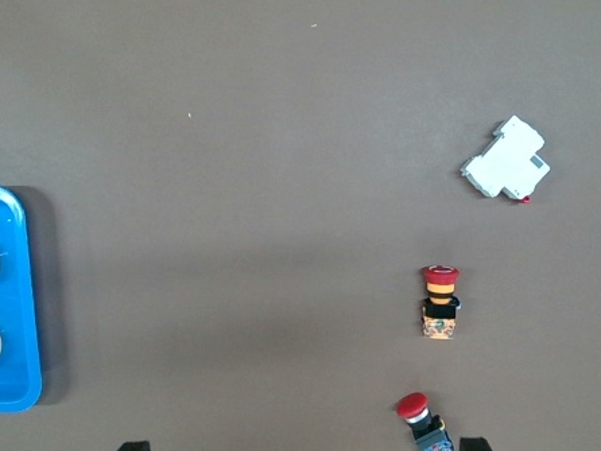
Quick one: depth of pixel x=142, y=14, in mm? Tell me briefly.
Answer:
Close to 594 mm.
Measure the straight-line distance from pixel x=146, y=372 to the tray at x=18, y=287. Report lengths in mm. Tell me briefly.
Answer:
Around 181 mm.
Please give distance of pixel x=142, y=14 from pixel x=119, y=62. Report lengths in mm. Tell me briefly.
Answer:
Roughly 58 mm in a straight line.
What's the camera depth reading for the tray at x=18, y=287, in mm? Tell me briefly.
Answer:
It's 636 mm away.
